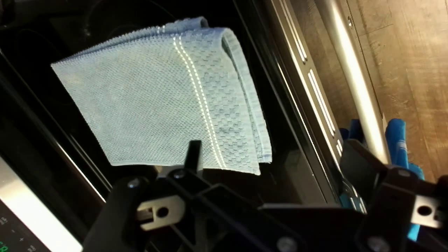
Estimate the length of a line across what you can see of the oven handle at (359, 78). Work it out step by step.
Physical span: about 2.4 cm
Opposite edges: (348, 83), (367, 76)
Span in pixels = sqrt((367 - 348)^2 + (83 - 76)^2) = 20 px
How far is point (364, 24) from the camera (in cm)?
101.8
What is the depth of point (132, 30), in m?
0.347
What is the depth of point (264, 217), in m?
0.082
